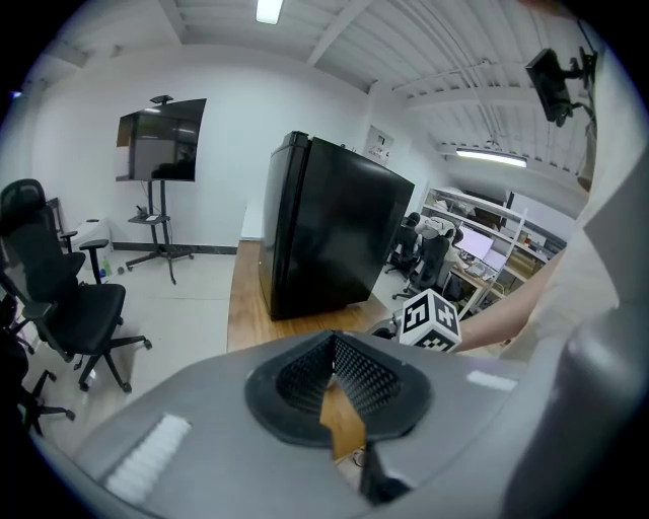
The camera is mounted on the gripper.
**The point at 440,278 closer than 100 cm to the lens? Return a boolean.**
False

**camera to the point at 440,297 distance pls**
About 19.7 cm.

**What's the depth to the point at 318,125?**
About 153.7 cm.

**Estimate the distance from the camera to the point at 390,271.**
About 278.3 cm.

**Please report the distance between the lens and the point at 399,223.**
About 46.1 cm.

